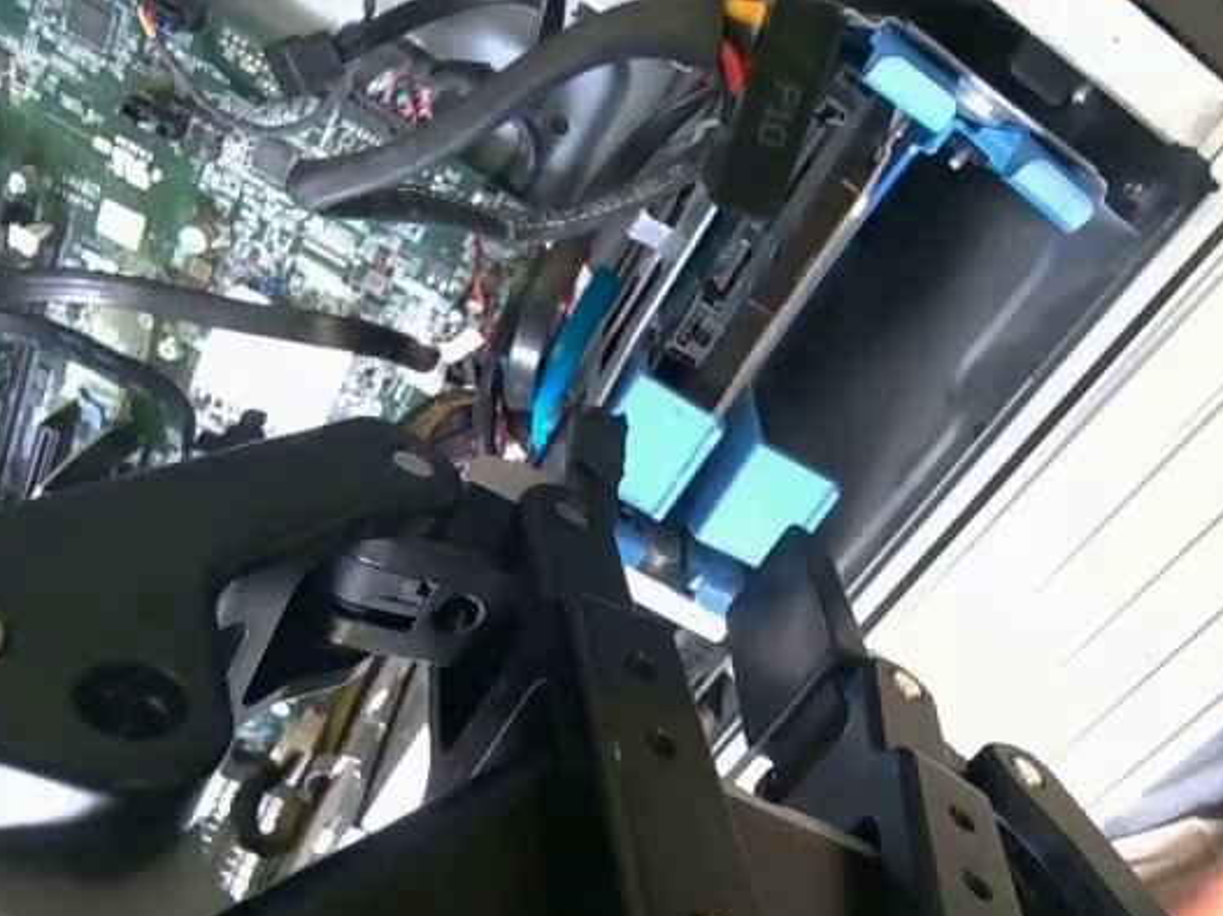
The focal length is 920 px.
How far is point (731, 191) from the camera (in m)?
0.105
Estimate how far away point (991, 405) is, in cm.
19.3
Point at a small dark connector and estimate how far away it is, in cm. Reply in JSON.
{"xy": [303, 66], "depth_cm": 24.9}
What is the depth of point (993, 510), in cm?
18.6
